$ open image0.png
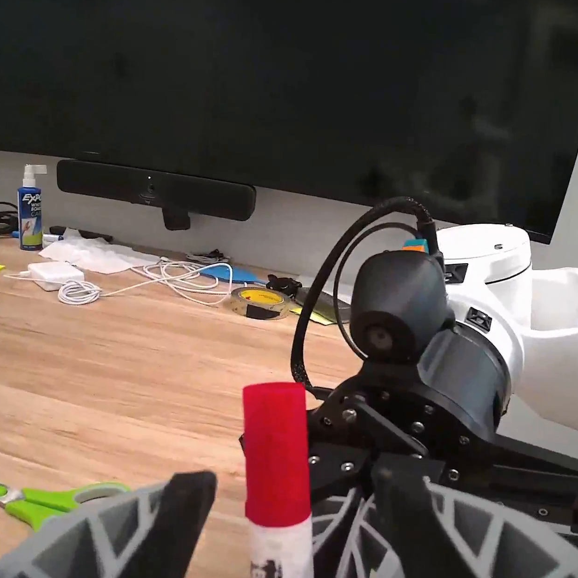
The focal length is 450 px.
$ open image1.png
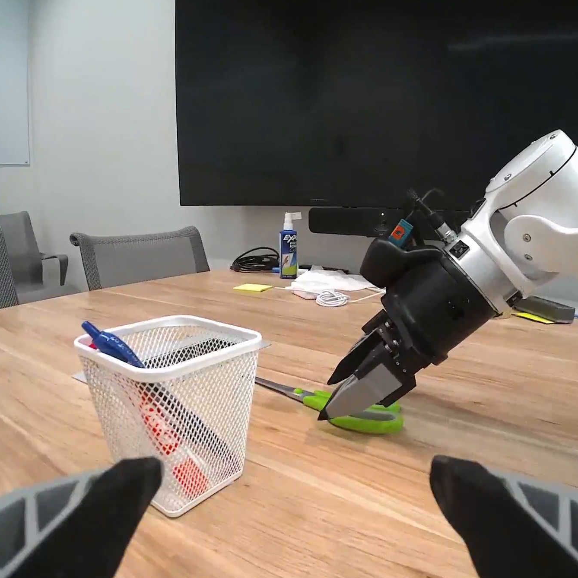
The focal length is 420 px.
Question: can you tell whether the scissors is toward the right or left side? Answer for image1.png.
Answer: right

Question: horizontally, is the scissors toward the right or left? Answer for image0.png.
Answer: left

